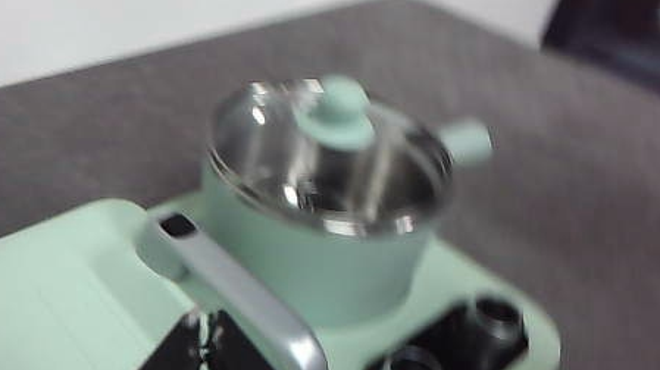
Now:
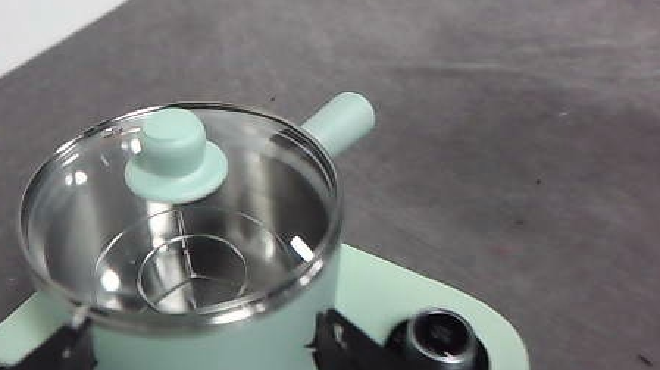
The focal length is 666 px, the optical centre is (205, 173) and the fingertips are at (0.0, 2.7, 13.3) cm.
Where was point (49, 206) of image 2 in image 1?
[235, 121]
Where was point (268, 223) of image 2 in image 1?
[377, 199]
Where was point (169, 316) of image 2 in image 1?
[298, 214]
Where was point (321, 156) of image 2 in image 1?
[443, 155]
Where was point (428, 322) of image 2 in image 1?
[489, 301]
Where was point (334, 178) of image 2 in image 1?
[451, 176]
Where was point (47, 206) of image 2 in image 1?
[234, 120]
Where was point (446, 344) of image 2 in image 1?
[498, 320]
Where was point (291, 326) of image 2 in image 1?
[381, 260]
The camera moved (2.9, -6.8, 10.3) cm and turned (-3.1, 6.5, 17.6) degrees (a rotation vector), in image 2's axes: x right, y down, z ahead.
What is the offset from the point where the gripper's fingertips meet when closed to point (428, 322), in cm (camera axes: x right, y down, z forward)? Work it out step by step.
Same point in image 1: (489, 301)
Lens distortion: small
With the camera's turn undone = (489, 301) rotated by (3.1, -6.5, -17.6) degrees = (422, 184)
Shift in y = 184 - 322 = -138 px
Pixels from centre = 184 - 173 = 11 px
Depth = (focal length * move down - pixels from centre * move ahead) / shift = (666 * (-6.8) - 11 * 10.3) / (-138) = (-4528.8 - 113.3) / (-138) = -4642.1 / (-138) = 33.6 cm
Right of the camera = (x - centre x) * depth / focal length = (428 - 205) * 33.6 / 666 = 11.3 cm
Down from the camera = (y - centre y) * depth / focal length = (322 - 173) * 33.6 / 666 = 7.5 cm
Offset = (right, down, depth) - fingertips = (11.3, 7.5, 33.6) - (0.0, 2.7, 13.3) = (11.3, 4.8, 20.3) cm
Is that point where the fingertips would close? no
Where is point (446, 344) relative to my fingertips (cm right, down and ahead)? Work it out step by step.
Same point in image 1: (498, 320)
Lens distortion: small
With the camera's turn undone = (498, 320) rotated by (3.1, -6.5, -17.6) degrees = (434, 198)
Shift in y = 198 - 344 = -146 px
Pixels from centre = 198 - 173 = 25 px
Depth = (focal length * move down - pixels from centre * move ahead) / shift = (666 * (-6.8) - 25 * 10.3) / (-146) = (-4528.8 - 257.5) / (-146) = -4786.3 / (-146) = 32.8 cm
Right of the camera = (x - centre x) * depth / focal length = (446 - 205) * 32.8 / 666 = 11.9 cm
Down from the camera = (y - centre y) * depth / focal length = (344 - 173) * 32.8 / 666 = 8.4 cm
Offset = (right, down, depth) - fingertips = (11.9, 8.4, 32.8) - (0.0, 2.7, 13.3) = (11.9, 5.7, 19.5) cm
Is that point where the fingertips would close? no
